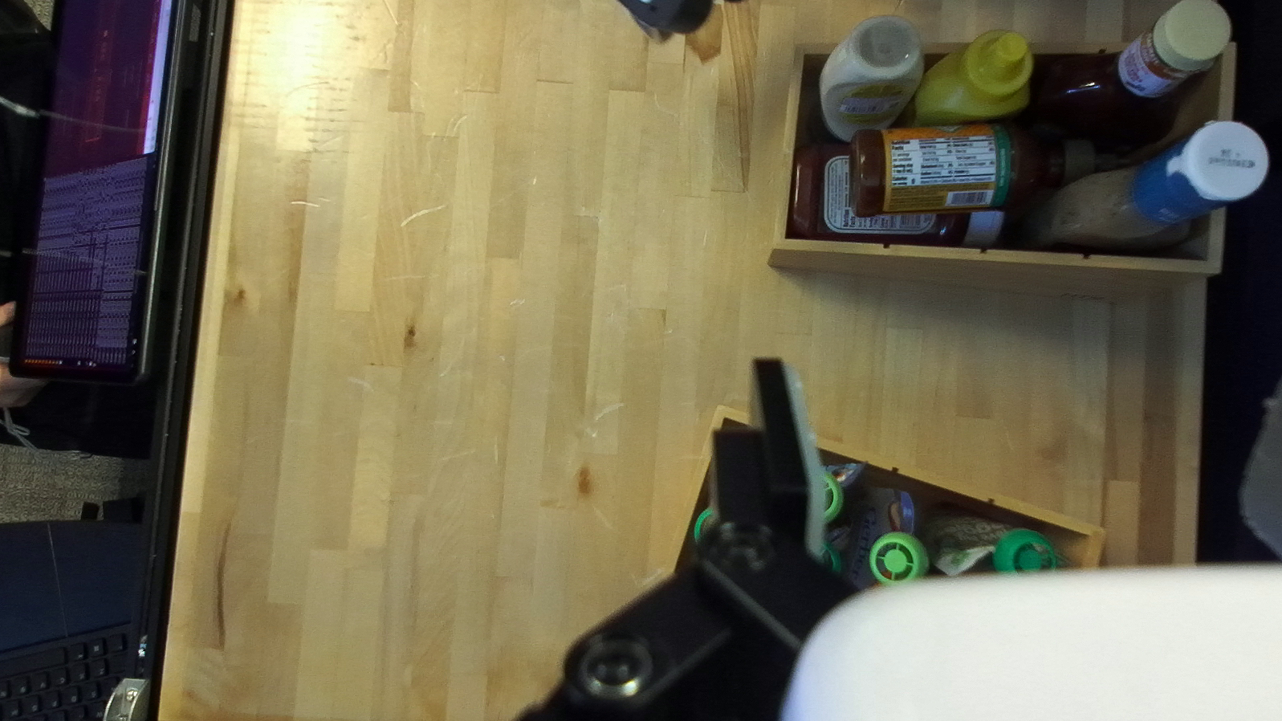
estimated width of the white cap seen at <1191, 31> (cm): 3.4
depth of the white cap seen at <1191, 31> (cm): 43.3
dist the black keyboard seen at <30, 691> to the white cap seen at <1191, 31> (cm): 107.2
